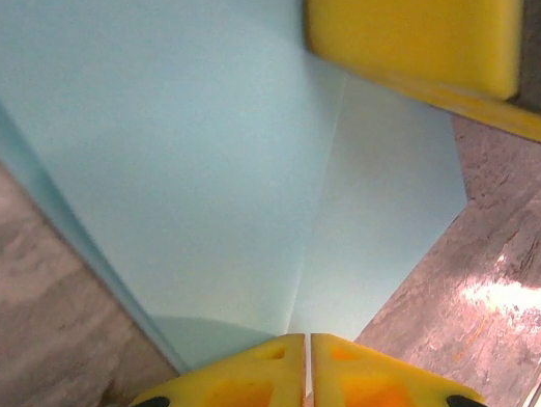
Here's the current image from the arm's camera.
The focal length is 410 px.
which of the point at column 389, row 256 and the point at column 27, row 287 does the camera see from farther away the point at column 389, row 256
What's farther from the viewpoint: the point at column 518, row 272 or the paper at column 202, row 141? the point at column 518, row 272
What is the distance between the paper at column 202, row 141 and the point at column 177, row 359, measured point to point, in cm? approximately 4.0 centimetres
